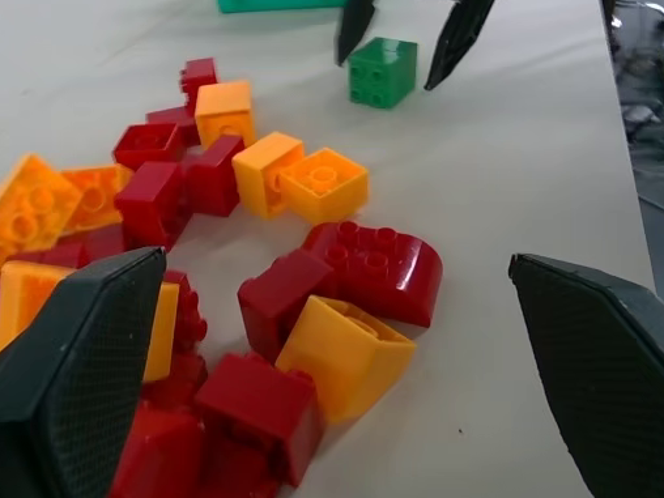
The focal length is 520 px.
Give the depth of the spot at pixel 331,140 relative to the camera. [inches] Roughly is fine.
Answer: 12 inches.
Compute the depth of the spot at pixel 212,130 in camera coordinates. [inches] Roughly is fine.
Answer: 11 inches.
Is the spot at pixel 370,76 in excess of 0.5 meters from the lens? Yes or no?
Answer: No.
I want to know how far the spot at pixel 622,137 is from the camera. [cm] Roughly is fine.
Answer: 28 centimeters.
